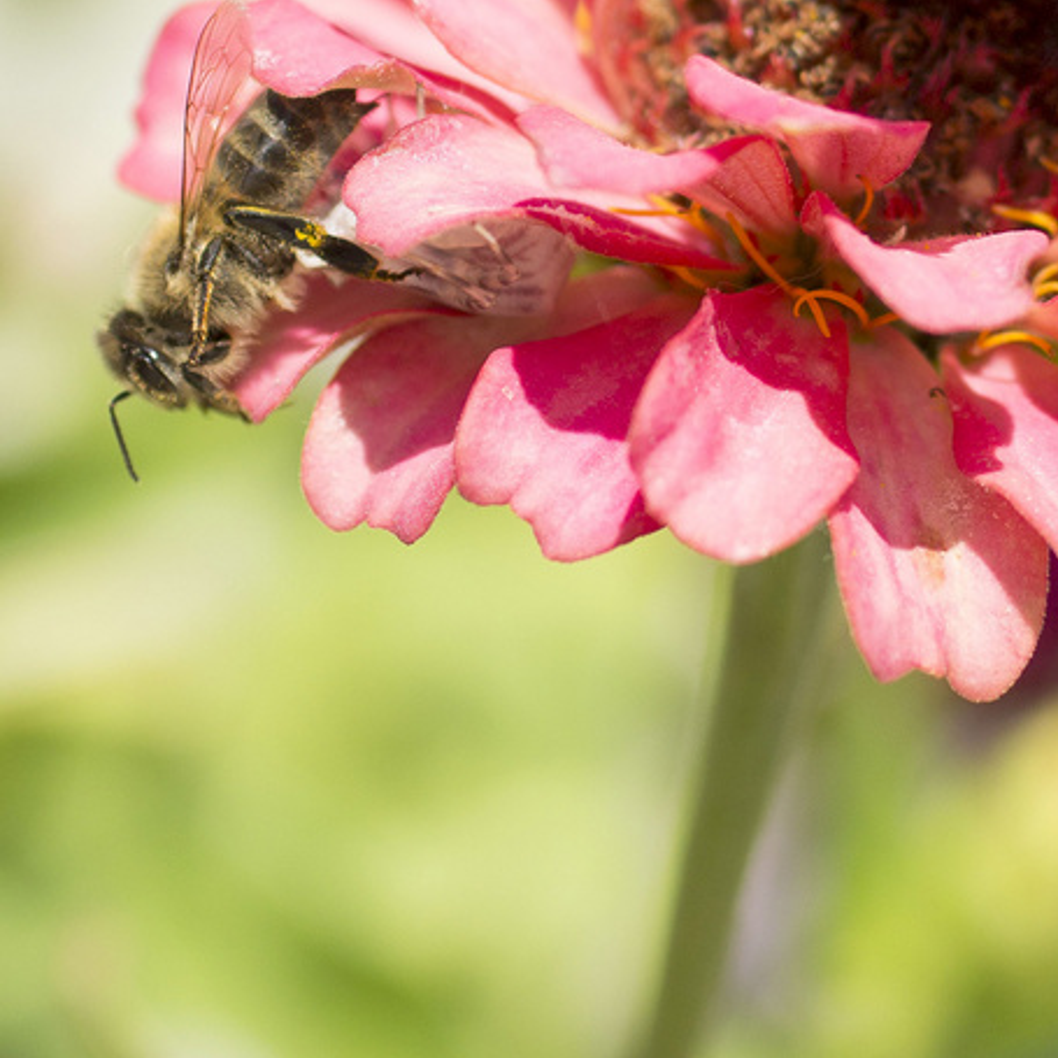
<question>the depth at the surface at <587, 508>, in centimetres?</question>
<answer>About 9.6cm</answer>
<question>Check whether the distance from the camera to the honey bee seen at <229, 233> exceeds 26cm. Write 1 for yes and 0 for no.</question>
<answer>0</answer>
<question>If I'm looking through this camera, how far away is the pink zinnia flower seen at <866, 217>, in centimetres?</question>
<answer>About 10.6cm</answer>
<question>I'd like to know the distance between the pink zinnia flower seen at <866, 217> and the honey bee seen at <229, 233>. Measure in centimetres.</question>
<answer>About 2.3cm</answer>
